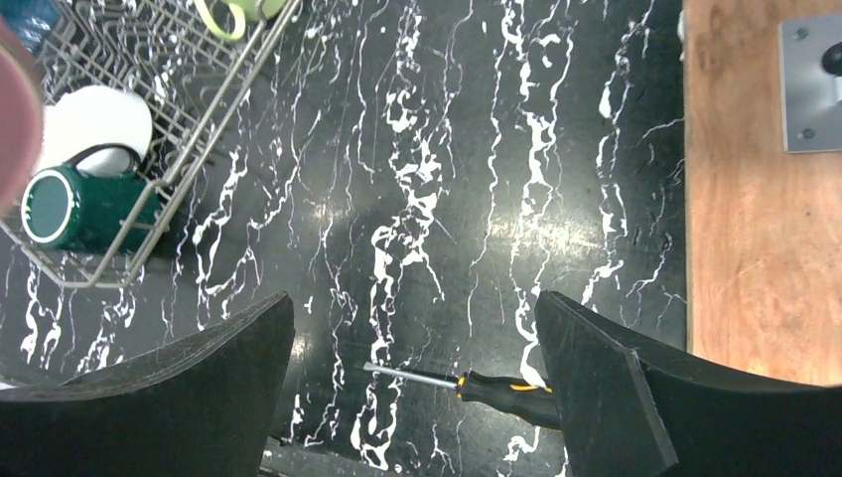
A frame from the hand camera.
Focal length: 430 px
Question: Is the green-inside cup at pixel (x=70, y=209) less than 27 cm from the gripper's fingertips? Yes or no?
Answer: No

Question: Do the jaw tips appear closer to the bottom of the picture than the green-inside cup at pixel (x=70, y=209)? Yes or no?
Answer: Yes

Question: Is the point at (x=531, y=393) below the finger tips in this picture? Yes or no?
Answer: Yes

